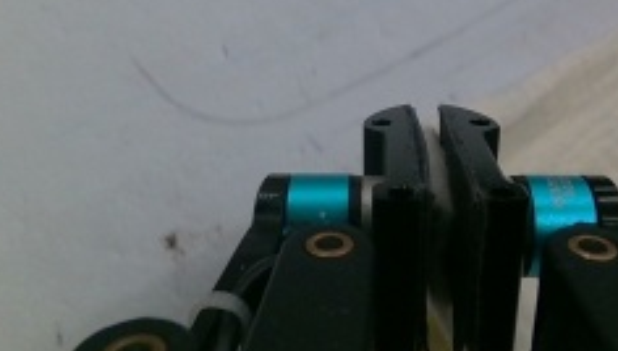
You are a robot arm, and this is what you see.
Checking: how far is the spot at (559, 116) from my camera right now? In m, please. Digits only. 0.16
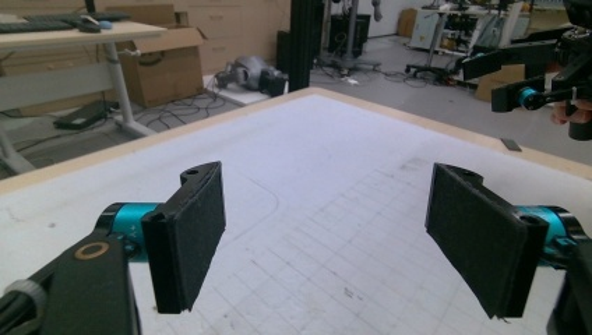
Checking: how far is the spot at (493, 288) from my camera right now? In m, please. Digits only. 0.07
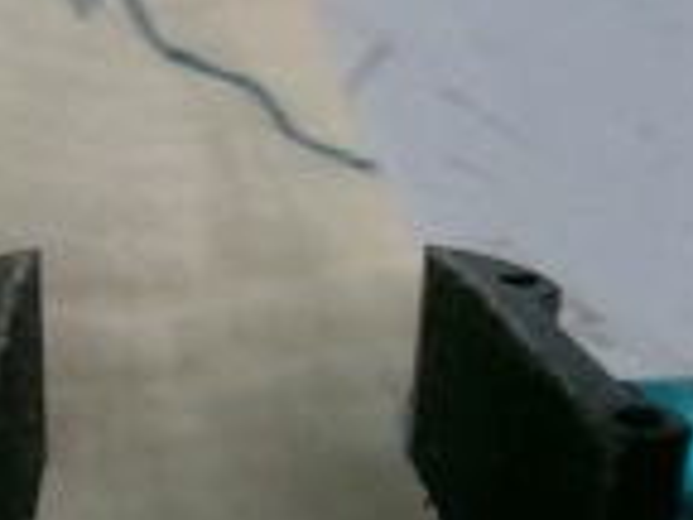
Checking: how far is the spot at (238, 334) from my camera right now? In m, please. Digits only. 0.10
